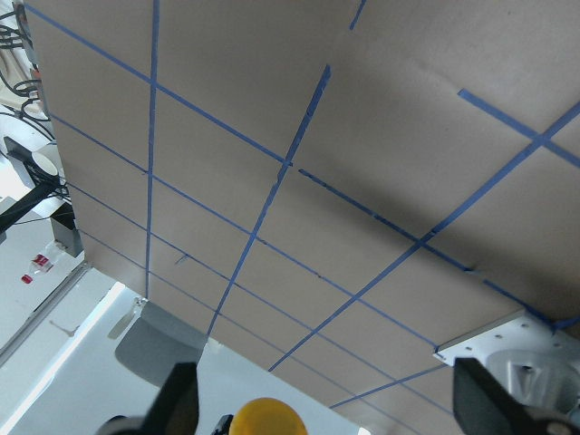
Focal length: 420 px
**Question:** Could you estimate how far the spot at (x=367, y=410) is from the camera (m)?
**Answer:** Somewhere near 1.265 m.

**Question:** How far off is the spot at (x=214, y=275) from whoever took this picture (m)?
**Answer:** The camera is 1.047 m from the spot at (x=214, y=275).

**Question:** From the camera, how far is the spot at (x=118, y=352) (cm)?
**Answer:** Depth: 218.7 cm.

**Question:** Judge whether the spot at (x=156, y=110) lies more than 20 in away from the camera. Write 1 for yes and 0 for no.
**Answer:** 1

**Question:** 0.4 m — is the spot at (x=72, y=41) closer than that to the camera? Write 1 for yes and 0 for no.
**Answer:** 0

